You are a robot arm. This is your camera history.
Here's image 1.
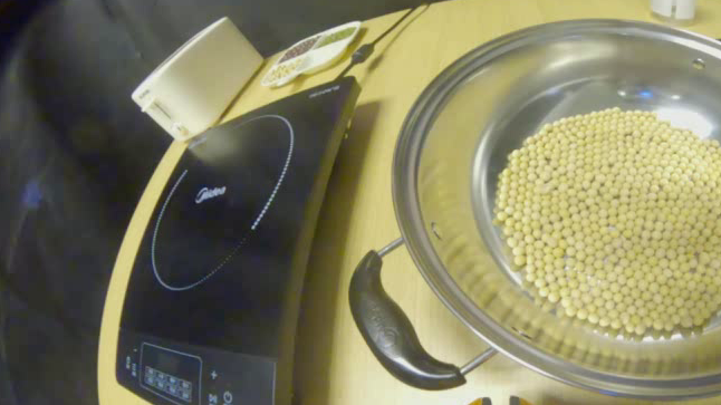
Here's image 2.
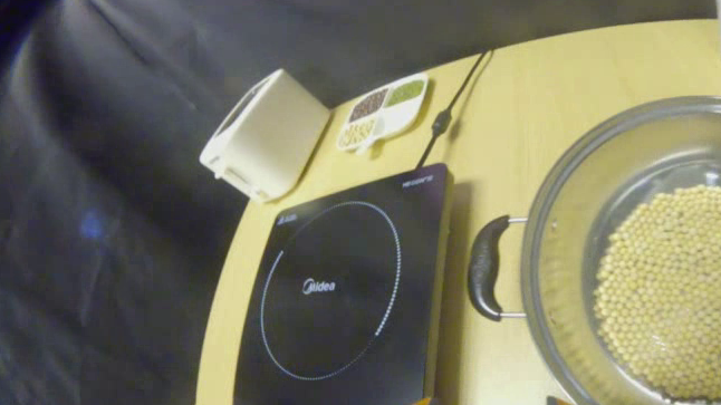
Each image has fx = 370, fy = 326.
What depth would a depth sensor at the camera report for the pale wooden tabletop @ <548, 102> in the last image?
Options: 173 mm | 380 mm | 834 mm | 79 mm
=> 380 mm
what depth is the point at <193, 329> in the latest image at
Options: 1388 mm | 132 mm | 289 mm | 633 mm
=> 633 mm
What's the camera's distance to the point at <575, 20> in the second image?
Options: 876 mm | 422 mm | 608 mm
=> 422 mm
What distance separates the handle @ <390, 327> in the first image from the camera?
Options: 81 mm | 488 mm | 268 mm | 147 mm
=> 147 mm
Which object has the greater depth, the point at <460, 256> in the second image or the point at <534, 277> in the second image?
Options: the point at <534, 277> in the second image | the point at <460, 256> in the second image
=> the point at <460, 256> in the second image
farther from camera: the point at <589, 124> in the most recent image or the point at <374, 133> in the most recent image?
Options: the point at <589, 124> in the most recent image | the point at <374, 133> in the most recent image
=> the point at <374, 133> in the most recent image
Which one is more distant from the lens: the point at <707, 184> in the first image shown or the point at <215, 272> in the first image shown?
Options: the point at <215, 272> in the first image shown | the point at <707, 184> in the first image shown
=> the point at <215, 272> in the first image shown
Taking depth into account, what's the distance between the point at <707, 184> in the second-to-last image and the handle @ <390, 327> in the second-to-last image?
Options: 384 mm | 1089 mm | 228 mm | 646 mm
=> 228 mm
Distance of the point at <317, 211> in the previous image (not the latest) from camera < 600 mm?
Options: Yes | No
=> Yes
